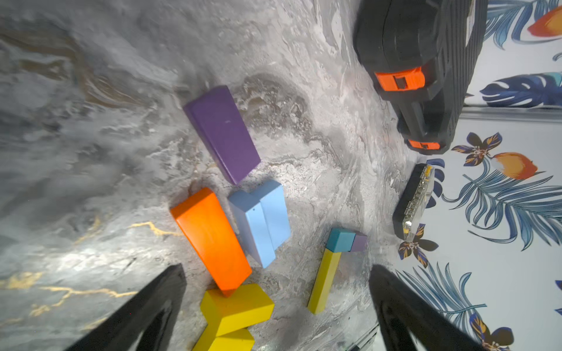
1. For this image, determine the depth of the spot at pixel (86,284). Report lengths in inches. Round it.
about 4 in
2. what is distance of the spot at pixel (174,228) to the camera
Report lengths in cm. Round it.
about 14 cm
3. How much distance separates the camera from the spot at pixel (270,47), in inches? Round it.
about 6 in
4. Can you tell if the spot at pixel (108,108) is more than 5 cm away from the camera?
yes
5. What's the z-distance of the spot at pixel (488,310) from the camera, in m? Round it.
about 0.53 m
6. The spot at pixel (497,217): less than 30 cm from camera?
no
